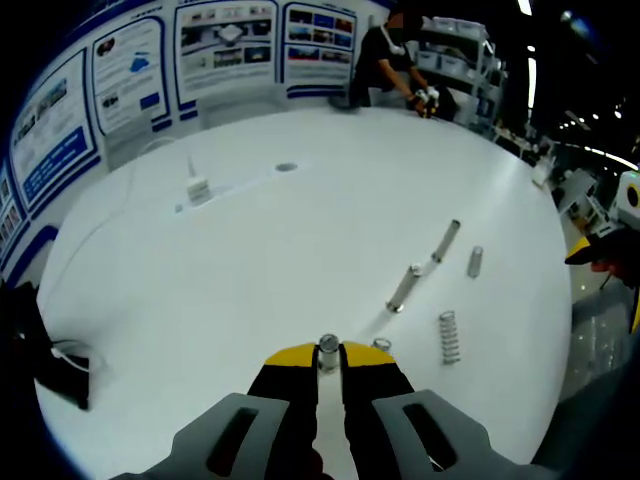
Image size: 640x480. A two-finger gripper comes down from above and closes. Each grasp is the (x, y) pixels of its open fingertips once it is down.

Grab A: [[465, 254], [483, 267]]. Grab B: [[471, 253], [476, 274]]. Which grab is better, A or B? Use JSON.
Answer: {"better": "A", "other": "too_narrow"}

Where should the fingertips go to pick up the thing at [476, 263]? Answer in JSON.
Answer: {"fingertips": [[463, 256], [486, 270]]}

